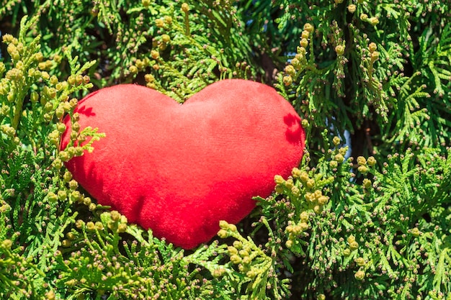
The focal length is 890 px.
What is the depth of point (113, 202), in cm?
63.5
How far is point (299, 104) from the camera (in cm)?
69.2
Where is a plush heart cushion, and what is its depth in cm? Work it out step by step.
Pixel: (186, 155)
Edges: (68, 165), (303, 144)
Size in the image = √((303 − 68)² + (165 − 144)²) = 236 px
Physical size ≈ 16.8 cm
Depth = focal length × physical size / size in the image = 890 × 16.8 / 236 = 63.4 cm
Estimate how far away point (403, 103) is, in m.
0.693
